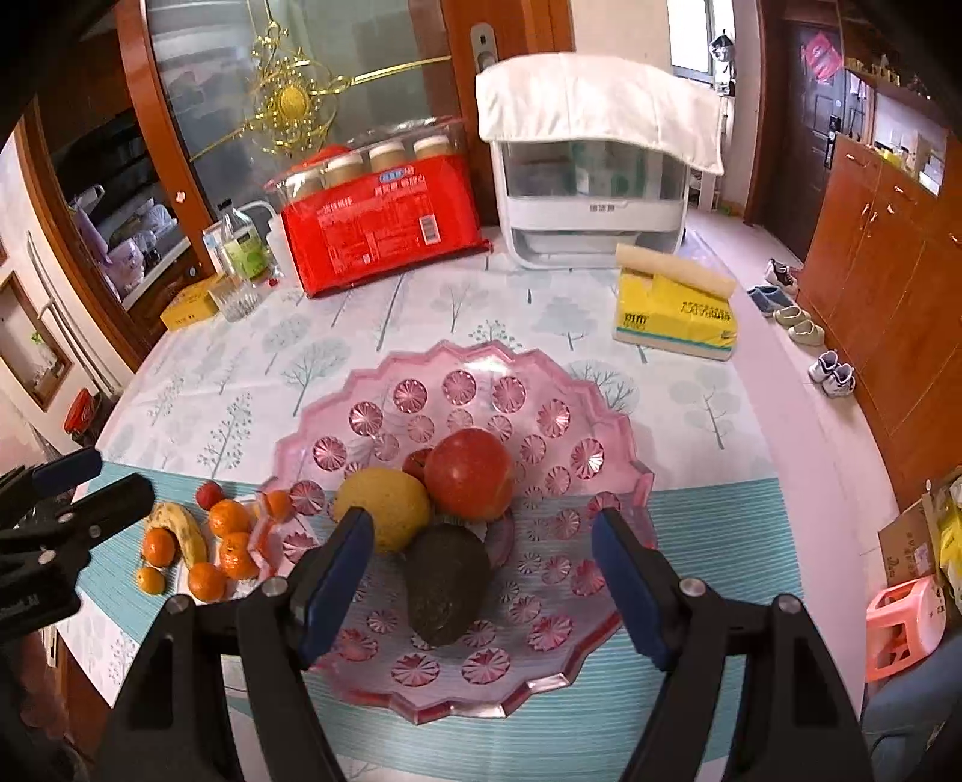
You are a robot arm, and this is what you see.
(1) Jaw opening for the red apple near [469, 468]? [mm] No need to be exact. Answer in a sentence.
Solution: The red apple near [469, 468] has a width of 59 millimetres.
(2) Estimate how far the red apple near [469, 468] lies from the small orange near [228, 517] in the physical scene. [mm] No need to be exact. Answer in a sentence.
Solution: From the small orange near [228, 517] to the red apple near [469, 468] it is 236 millimetres.
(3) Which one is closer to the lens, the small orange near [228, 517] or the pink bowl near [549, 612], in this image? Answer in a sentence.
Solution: Of the small orange near [228, 517] and the pink bowl near [549, 612], nearest the camera position is the pink bowl.
